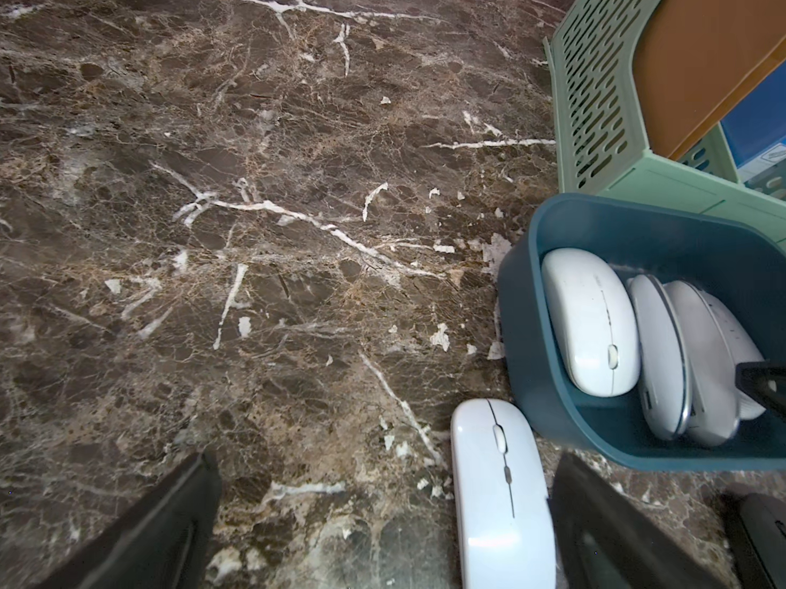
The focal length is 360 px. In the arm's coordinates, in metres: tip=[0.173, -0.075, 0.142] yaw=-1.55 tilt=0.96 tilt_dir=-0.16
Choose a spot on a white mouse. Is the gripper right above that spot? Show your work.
White mouse: at (588, 300)
Going straight down, the gripper lands at: (327, 464)
Gap right in the picture ≈ 0.180 m
Gap up in the picture ≈ 0.099 m
Picture right, in the arm's axes = (cos(yaw), sin(yaw)) = (cos(-1.55), sin(-1.55)) = (0.021, -1.000)
Picture up, in the arm's axes = (-sin(yaw), cos(yaw)) = (1.000, 0.021)
Move = gap right * picture right + gap up * picture up = 0.180 * (0.021, -1.000) + 0.099 * (1.000, 0.021) = (0.103, -0.178) m
Target = tip + move = (0.173, -0.075) + (0.103, -0.178) = (0.276, -0.253) m
Length of the move = sqrt(0.103^2 + (-0.178)^2) = 0.206 m
Lined up (within 0.02 m)? 0.206 >= 0.02, so no
